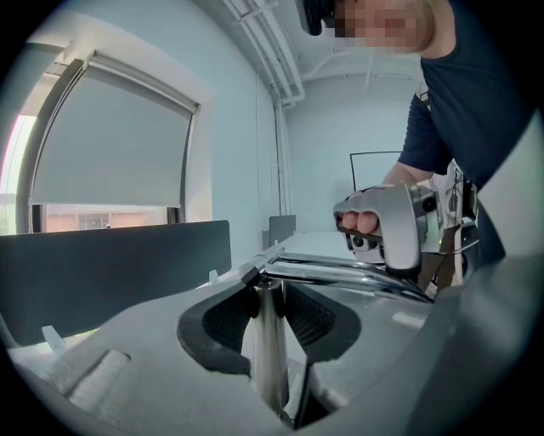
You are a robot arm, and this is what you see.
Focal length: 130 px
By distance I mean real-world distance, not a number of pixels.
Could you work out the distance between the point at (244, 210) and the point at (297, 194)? 1.22 m.
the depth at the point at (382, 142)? 1.44 m.
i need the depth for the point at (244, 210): 0.86 m.
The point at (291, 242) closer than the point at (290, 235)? Yes.
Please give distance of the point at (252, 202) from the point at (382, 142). 2.17 m.
